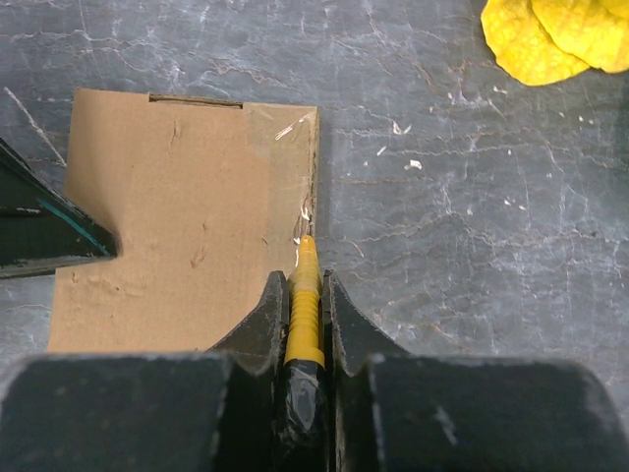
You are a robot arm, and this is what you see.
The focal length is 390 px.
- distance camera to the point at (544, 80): 247 millimeters
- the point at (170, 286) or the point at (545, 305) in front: the point at (170, 286)
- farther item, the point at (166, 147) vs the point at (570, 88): the point at (570, 88)
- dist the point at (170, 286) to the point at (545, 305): 227 millimeters
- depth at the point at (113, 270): 196 millimeters
